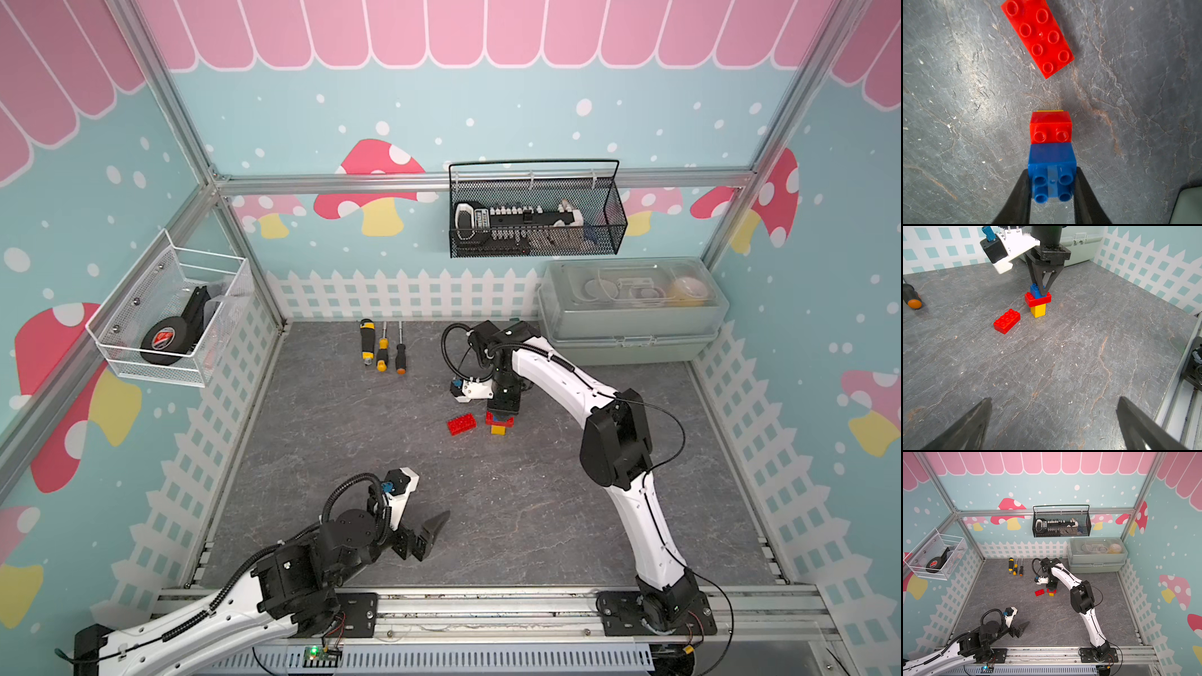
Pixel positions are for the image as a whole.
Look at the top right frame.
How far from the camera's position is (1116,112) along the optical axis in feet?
0.507

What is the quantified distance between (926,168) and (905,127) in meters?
0.065

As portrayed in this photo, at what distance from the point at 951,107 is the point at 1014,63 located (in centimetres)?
9.1

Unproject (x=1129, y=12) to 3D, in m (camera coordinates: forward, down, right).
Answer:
(0.114, -0.086, 0.071)

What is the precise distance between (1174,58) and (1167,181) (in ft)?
0.603

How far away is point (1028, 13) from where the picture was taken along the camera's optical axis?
96 mm

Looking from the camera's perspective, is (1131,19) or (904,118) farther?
(904,118)

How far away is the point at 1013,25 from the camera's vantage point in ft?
0.324

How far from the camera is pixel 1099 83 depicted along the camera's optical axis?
139 mm

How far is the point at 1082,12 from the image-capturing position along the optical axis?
0.369 ft

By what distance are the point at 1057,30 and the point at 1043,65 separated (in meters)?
0.028

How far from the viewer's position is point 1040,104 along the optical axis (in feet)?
0.486

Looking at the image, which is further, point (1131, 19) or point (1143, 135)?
point (1143, 135)

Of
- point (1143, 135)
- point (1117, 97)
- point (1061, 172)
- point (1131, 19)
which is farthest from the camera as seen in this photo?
point (1143, 135)

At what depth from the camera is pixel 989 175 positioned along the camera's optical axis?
0.192 meters

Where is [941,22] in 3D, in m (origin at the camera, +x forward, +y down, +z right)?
(0.112, -0.077, -0.103)

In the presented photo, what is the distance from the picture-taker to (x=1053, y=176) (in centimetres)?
8.4
